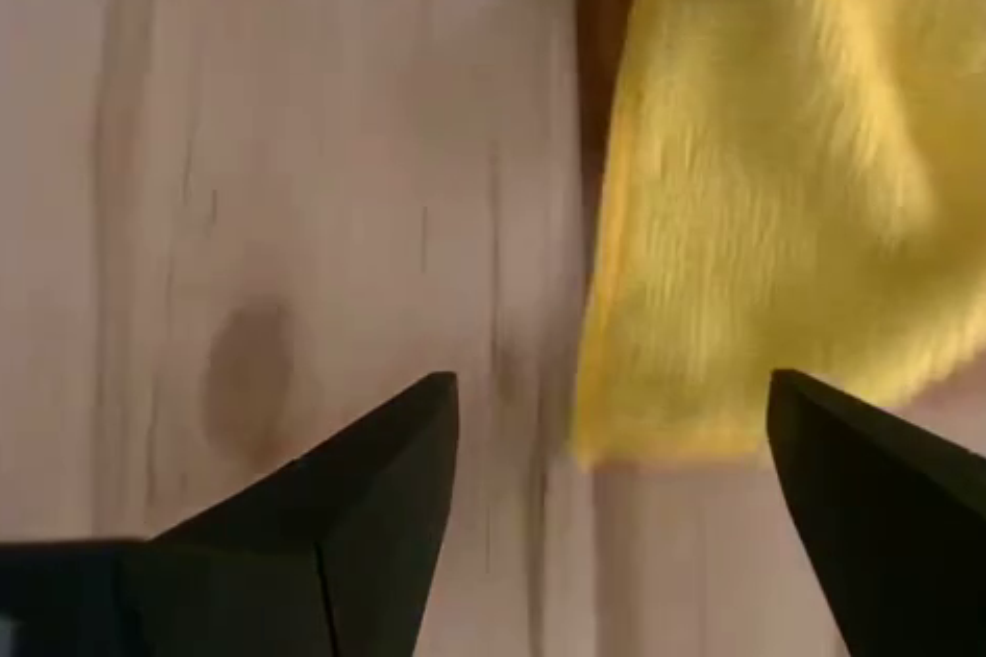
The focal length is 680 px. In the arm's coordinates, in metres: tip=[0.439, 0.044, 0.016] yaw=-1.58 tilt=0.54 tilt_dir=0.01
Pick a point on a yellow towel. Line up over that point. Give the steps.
Yellow towel: at (911, 105)
Spot straight below the gripper: (616, 398)
Offset right in the image ≈ 0.057 m
Offset up in the image ≈ 0.056 m
Image right, in the arm's axes = (cos(yaw), sin(yaw)) = (cos(-1.58), sin(-1.58)) = (-0.009, -1.000)
Image up, in the arm's axes = (-sin(yaw), cos(yaw)) = (1.000, -0.009)
Move = offset right × image right + offset up × image up = 0.057 × (-0.009, -1.000) + 0.056 × (1.000, -0.009) = (0.055, -0.058) m
Goal = tip + move = (0.439, 0.044) + (0.055, -0.058) = (0.494, -0.014) m
Length of the move = √(0.055² + (-0.058)²) = 0.080 m
Already lined up (within 0.02 m)? 0.080 ≥ 0.02, so no
